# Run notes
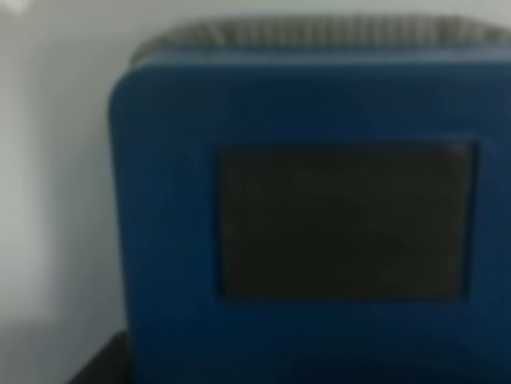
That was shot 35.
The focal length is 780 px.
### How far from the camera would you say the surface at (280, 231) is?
The surface at (280, 231) lies at roughly 9.2 centimeters from the camera.

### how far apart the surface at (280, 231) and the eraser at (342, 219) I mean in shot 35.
The straight-line distance between the surface at (280, 231) and the eraser at (342, 219) is 0.7 centimeters.

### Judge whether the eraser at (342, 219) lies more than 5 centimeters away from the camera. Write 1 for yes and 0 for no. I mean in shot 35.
1

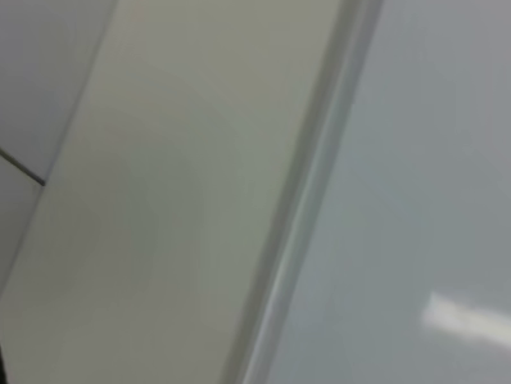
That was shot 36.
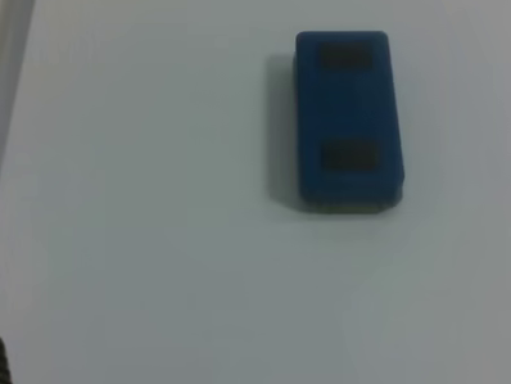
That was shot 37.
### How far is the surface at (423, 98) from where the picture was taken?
The surface at (423, 98) has a depth from the camera of 44.1 centimeters.

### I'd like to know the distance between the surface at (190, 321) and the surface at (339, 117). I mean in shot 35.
The distance separating the surface at (190, 321) and the surface at (339, 117) is roughly 3.1 centimeters.

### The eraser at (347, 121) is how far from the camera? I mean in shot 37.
Relative to the camera, the eraser at (347, 121) sits at a depth of 41.5 centimeters.

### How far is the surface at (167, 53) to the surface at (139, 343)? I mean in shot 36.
Measured in 3D, the distance from the surface at (167, 53) to the surface at (139, 343) is 16.1 centimeters.

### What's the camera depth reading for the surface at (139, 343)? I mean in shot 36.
From where the picture was taken, the surface at (139, 343) is about 40.8 centimeters away.

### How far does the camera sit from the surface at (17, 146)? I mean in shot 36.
The estimated depth of the surface at (17, 146) from the camera is 39.7 centimeters.

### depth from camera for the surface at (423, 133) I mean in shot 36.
From where the picture was taken, the surface at (423, 133) is about 40.1 centimeters away.

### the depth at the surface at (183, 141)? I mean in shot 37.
The camera is separated from the surface at (183, 141) by 43.0 centimeters.

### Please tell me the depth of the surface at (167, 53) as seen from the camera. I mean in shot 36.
In camera coordinates, the surface at (167, 53) has a depth of 44.1 centimeters.

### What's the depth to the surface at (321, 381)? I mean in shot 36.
Relative to the camera, the surface at (321, 381) sits at a depth of 38.8 centimeters.

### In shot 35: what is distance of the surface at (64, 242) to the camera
The distance between the lens and the surface at (64, 242) is 12.5 centimeters.

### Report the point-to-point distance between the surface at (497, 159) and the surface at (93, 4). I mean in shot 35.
A straight line from the surface at (497, 159) to the surface at (93, 4) would be 6.3 centimeters long.

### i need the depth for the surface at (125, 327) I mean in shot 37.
From the look of it, the surface at (125, 327) is 37.8 centimeters from the camera.

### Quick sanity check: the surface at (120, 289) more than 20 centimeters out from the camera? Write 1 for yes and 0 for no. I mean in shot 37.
1

